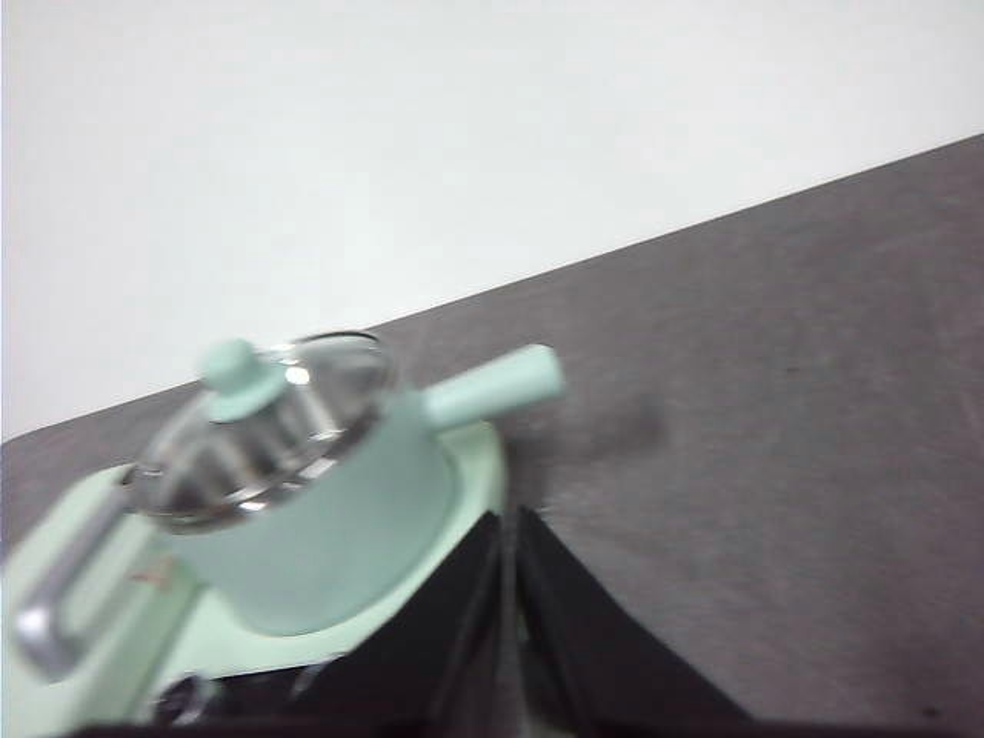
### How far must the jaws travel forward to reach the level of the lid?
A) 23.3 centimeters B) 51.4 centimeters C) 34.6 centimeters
A

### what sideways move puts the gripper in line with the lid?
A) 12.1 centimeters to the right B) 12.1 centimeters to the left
B

